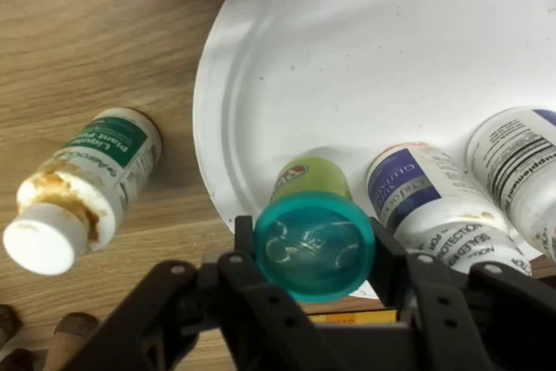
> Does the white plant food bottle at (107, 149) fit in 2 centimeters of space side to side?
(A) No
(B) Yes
(A) No
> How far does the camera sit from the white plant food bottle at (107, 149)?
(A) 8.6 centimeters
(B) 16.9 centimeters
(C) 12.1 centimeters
(B) 16.9 centimeters
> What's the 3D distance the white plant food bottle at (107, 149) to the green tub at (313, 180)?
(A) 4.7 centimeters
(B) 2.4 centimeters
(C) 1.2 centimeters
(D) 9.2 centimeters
(D) 9.2 centimeters
